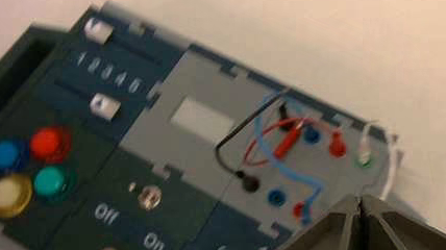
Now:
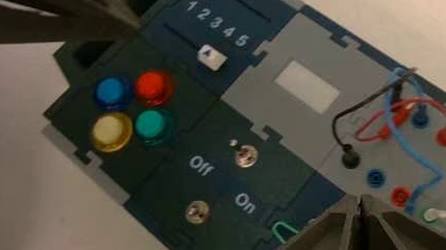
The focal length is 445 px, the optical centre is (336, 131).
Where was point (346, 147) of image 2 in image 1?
[239, 174]
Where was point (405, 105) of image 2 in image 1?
[295, 124]
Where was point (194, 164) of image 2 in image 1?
[99, 213]
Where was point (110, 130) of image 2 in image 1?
[9, 194]
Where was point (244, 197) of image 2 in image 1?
[152, 237]
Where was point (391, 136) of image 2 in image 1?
[286, 155]
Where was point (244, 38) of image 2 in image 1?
[136, 82]
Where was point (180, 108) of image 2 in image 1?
[79, 161]
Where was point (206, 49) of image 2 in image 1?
[99, 98]
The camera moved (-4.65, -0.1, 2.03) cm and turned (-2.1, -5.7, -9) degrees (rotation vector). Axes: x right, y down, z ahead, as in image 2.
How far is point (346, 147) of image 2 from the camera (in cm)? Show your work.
Same point in image 1: (239, 174)
Lens distortion: small
With the camera's turn undone = (239, 174) rotated by (2.1, 5.7, 9) degrees = (280, 145)
Shift in x = 280 − 346 = -66 px
Pixels from centre = 280 − 336 = -56 px
Depth = (focal length × move right − pixels from centre × move ahead) / shift = (445 × (-4.65) − (-56) × 2.03) / (-66) = (-2069.25 − (-113.68)) / (-66) = -1955.57 / (-66) = 29.6 cm
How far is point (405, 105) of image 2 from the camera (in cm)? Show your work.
Same point in image 1: (295, 124)
Lens distortion: small
With the camera's turn undone = (295, 124) rotated by (2.1, 5.7, 9) degrees = (342, 105)
Shift in x = 342 − 405 = -63 px
Pixels from centre = 342 − 336 = 6 px
Depth = (focal length × move right − pixels from centre × move ahead) / shift = (445 × (-4.65) − 6 × 2.03) / (-63) = (-2069.25 − 12.18) / (-63) = -2081.43 / (-63) = 33.0 cm
